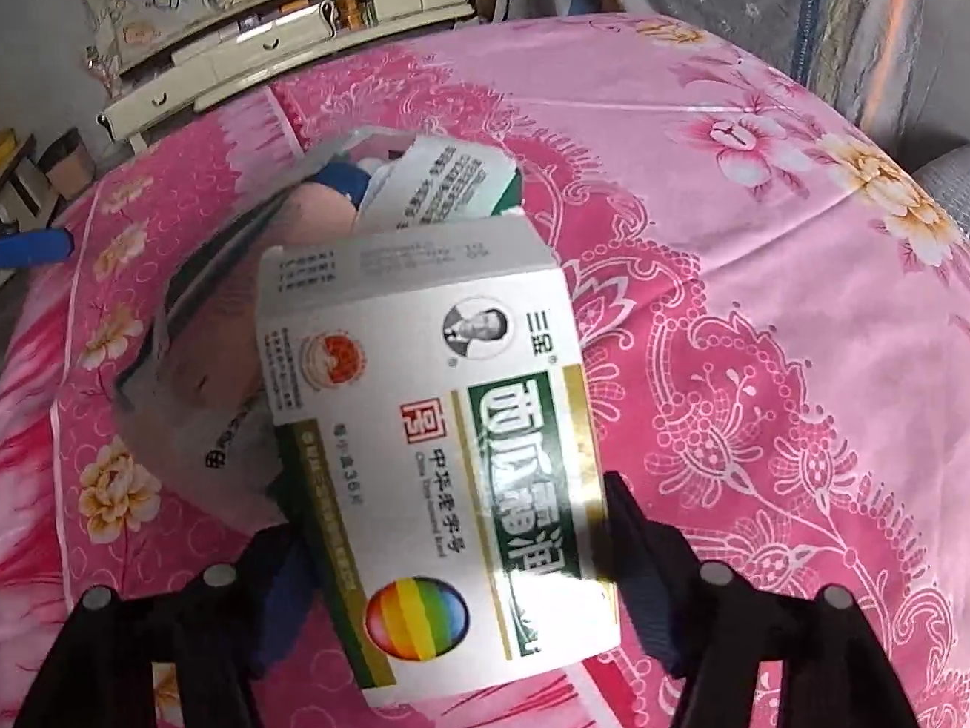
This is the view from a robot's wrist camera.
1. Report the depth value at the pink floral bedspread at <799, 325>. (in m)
0.153 meters.
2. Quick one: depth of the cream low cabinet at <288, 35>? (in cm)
156.8 centimeters.
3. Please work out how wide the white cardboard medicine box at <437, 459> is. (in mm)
61 millimeters.
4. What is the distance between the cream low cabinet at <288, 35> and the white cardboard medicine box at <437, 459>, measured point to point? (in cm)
230.5 centimeters.
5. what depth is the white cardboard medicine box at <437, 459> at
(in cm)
8.7 centimeters.
